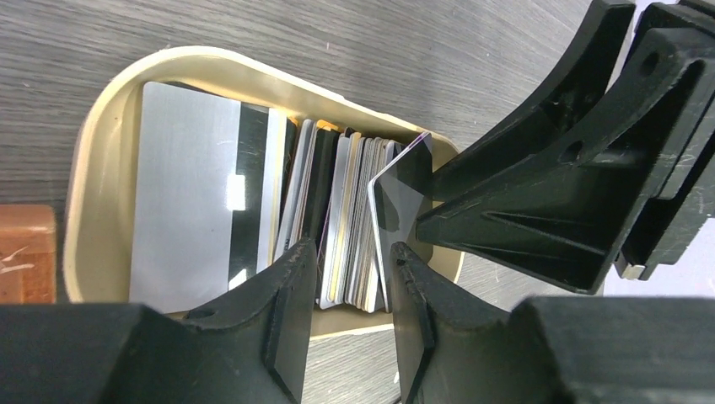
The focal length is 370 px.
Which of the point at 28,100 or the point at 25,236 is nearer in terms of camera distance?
the point at 25,236

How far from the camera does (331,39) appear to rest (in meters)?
0.193

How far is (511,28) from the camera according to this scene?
31.5 cm

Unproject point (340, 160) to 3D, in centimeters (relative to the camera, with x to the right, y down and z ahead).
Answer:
(-0.8, -2.2, 17.8)

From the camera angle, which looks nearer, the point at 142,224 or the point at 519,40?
the point at 142,224

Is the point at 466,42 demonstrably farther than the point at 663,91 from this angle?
Yes

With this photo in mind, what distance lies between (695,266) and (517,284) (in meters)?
0.371

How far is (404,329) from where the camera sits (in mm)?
99

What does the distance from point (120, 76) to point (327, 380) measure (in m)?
0.187

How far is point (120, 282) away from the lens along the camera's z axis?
0.421 ft

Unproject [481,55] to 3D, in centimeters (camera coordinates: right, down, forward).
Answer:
(9.9, -11.9, 28.9)

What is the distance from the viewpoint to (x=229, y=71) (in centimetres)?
12.6

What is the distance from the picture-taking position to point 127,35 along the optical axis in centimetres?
13.2

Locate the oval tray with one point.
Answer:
(101, 168)

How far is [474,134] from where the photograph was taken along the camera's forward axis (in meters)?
0.292

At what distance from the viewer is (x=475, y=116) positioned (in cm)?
29.2

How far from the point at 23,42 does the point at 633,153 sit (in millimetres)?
201

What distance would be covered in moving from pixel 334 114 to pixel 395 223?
2.28 inches
